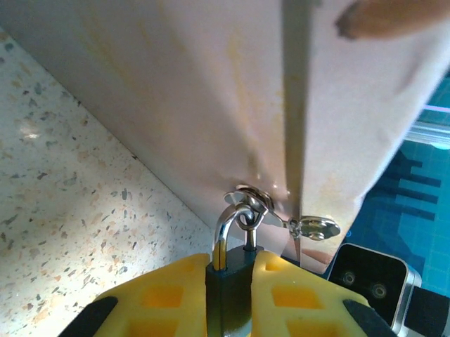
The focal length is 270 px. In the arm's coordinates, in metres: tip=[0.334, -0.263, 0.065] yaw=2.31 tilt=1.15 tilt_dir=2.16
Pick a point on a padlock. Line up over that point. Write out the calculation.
Padlock: pixel (228, 288)
Going straight down, the gripper lands at: (112, 220)
Gap right in the image ≈ -0.011 m (measured in the arm's xy plane; from this camera angle, the point appears right of the landing spot)
Gap up in the image ≈ 0.007 m (measured in the arm's xy plane; from this camera angle, the point appears below the landing spot)
Image right, in the arm's axes = (cos(yaw), sin(yaw)) = (cos(2.31), sin(2.31)) = (-0.674, 0.739)
Image up, in the arm's axes = (-sin(yaw), cos(yaw)) = (-0.739, -0.674)
Move = gap right * image right + gap up * image up = -0.011 * (-0.674, 0.739) + 0.007 * (-0.739, -0.674) = (0.002, -0.013) m
Goal = tip + move = (0.334, -0.263) + (0.002, -0.013) = (0.336, -0.276) m
Length of the move = sqrt(0.002^2 + (-0.013)^2) = 0.013 m
Lined up before moving (within 0.02 m)? 0.013 < 0.02, so yes
